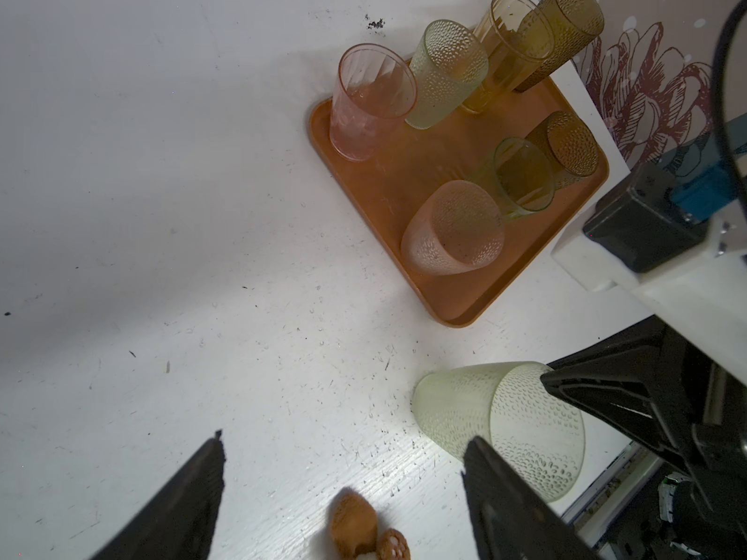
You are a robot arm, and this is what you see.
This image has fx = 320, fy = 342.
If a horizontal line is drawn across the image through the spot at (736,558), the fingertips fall above it.
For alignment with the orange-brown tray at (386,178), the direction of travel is right.
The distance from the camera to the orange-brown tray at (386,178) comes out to 34.9 cm.
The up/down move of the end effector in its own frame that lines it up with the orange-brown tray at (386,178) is 1.8 cm up.
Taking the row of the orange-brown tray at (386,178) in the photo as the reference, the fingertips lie below it.
